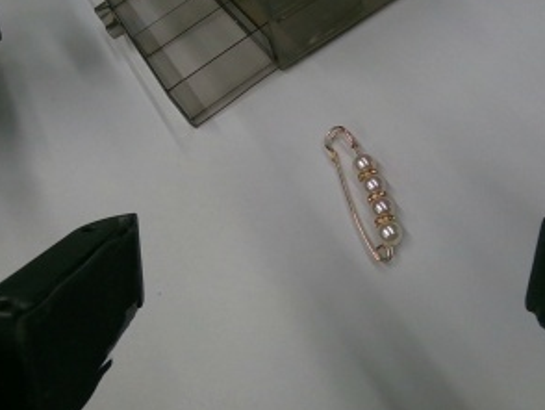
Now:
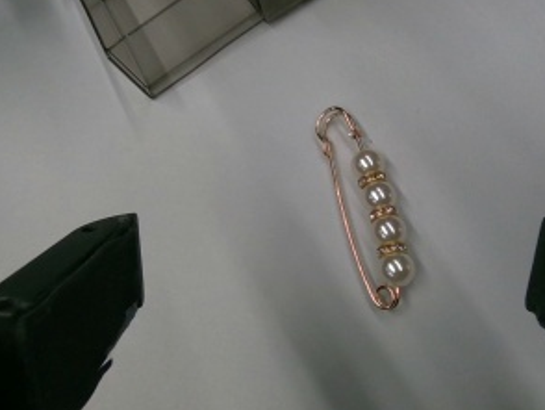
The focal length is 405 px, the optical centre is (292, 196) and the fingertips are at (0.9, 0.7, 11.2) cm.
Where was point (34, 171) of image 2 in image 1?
[101, 185]
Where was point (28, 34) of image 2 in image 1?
[87, 82]
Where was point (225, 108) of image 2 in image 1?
[253, 132]
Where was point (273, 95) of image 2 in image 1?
[290, 121]
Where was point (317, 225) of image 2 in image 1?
[329, 209]
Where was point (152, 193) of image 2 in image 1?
[198, 197]
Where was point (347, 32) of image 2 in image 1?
[342, 74]
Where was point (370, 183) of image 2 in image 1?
[366, 176]
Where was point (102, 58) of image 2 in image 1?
[156, 99]
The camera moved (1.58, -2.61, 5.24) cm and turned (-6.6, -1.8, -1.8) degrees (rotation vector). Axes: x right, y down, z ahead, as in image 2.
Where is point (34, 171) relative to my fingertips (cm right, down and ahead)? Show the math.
Match in image 1: (101, 185)
Lens distortion: small
Corrected for the turn = (101, 185) rotated by (6.6, 1.8, 1.8) degrees = (116, 133)
Disparity in x = 116 - 34 = 82 px
Pixels from centre = 116 - 292 = -176 px
Depth = (focal length * move right - pixels from centre * move ahead) / disparity = (405 * 1.58 - (-176) * 5.24) / 82 = (639.9 - (-922.24)) / 82 = 1562.14 / 82 = 19.1 cm
Right of the camera = (x - centre x) * depth / focal length = (34 - 292) * 19.1 / 405 = -12.2 cm
Down from the camera = (y - centre y) * depth / focal length = (171 - 196) * 19.1 / 405 = -1.2 cm
From the fingertips = (right, down, depth) - fingertips = (-12.2, -1.2, 19.1) - (0.9, 0.7, 11.2) = (-13.1, -1.9, 7.9) cm
Between the fingers? no
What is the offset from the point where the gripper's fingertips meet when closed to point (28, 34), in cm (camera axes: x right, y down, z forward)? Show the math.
Match in image 1: (87, 82)
Lens distortion: small
Corrected for the turn = (87, 82) rotated by (6.6, 1.8, 1.8) degrees = (99, 25)
Disparity in x = 99 - 28 = 71 px
Pixels from centre = 99 - 292 = -193 px
Depth = (focal length * move right - pixels from centre * move ahead) / disparity = (405 * 1.58 - (-193) * 5.24) / 71 = (639.9 - (-1011.32)) / 71 = 1651.22 / 71 = 23.3 cm
Right of the camera ≈ -15.4 cm
Down from the camera ≈ -9.4 cm
From the fingertips = (right, down, depth) - fingertips = (-15.4, -9.4, 23.3) - (0.9, 0.7, 11.2) = (-16.3, -10.1, 12.1) cm
Between the fingers? no
